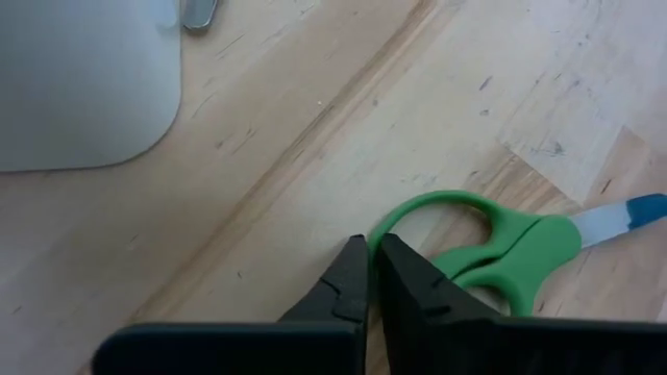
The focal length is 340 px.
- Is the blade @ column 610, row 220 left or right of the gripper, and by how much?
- 88 millimeters to the right, approximately.
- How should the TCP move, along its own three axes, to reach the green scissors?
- 56 millimeters to the right, 1 millimeter up and 3 millimeters forward to get there.
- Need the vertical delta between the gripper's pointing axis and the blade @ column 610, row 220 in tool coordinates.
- Approximately 5 millimeters up.
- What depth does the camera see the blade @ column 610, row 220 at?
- Around 120 millimeters.
